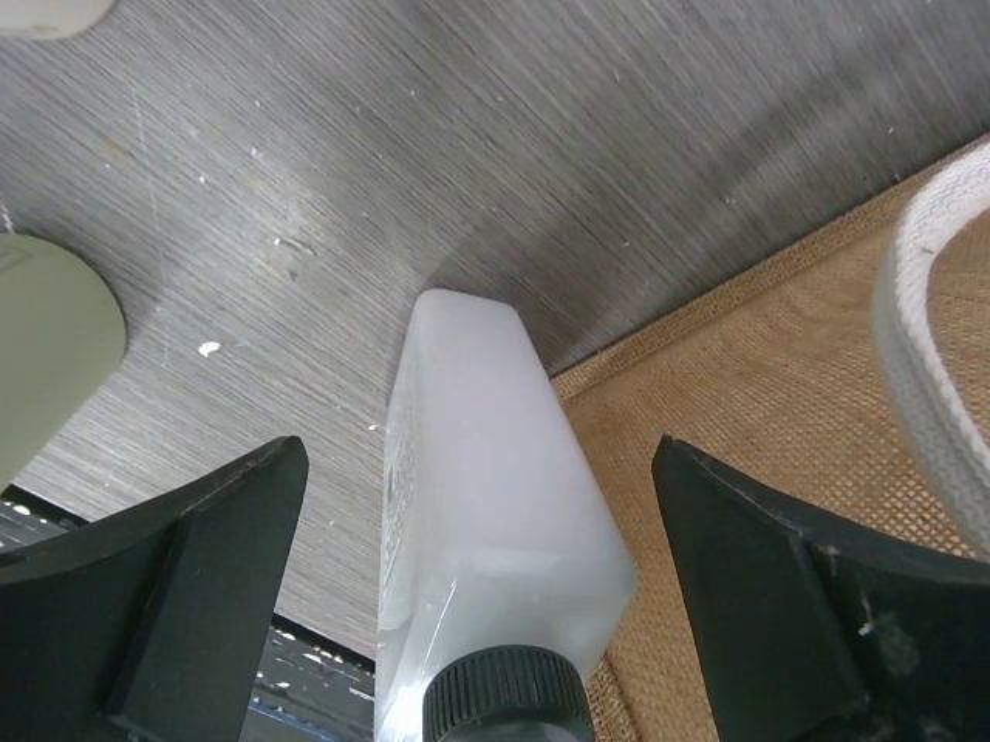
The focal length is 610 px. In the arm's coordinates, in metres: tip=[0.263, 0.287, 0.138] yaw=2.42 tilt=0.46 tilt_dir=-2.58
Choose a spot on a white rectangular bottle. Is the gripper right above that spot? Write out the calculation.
White rectangular bottle: pixel (503, 549)
Going straight down, the gripper lands at: (477, 450)
Offset right in the picture ≈ 0.002 m
Offset up in the picture ≈ -0.004 m
Picture right, in the arm's axes = (cos(yaw), sin(yaw)) = (cos(2.42), sin(2.42)) = (-0.751, 0.661)
Picture up, in the arm's axes = (-sin(yaw), cos(yaw)) = (-0.661, -0.751)
Move = offset right · picture right + offset up · picture up = 0.002 · (-0.751, 0.661) + (-0.004) · (-0.661, -0.751) = (0.001, 0.004) m
New position = tip + move = (0.263, 0.287) + (0.001, 0.004) = (0.264, 0.291) m
Length of the move = √(0.001² + 0.004²) = 0.004 m
Lined up (within 0.02 m)? 0.004 < 0.02, so yes
